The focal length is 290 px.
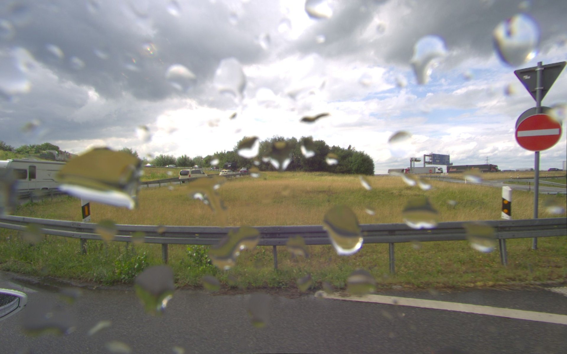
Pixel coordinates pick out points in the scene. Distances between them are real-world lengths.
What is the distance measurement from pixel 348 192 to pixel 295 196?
5.49 meters

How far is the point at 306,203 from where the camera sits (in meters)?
23.3

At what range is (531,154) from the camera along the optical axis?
20.9ft

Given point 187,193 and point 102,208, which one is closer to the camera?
point 102,208

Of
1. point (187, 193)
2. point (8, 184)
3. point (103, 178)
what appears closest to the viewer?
point (8, 184)

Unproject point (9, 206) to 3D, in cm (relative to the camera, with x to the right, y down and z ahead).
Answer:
(-1392, 115, 1472)

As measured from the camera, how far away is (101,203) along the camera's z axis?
681 inches

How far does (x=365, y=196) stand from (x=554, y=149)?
20.1 metres

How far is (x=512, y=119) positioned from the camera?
6249 millimetres

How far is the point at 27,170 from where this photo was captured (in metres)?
20.9

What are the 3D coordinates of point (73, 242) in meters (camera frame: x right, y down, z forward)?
(-5.50, 1.52, 7.59)

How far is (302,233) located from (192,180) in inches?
1271

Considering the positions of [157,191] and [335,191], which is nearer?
[157,191]

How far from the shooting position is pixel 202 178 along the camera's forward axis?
41.5 metres

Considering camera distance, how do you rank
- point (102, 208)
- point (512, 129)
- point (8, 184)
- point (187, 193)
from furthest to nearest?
point (187, 193)
point (8, 184)
point (102, 208)
point (512, 129)

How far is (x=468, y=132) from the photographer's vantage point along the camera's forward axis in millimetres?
6744

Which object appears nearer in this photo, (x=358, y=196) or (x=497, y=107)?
(x=497, y=107)

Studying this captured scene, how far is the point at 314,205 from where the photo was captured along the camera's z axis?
72.4 feet

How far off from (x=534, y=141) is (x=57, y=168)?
29367 mm

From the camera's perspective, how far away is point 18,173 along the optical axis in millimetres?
20330

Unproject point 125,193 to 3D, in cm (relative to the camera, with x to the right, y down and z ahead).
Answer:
(-1217, 81, 2234)

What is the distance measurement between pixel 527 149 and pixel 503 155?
422 millimetres

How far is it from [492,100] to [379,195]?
68.6 feet
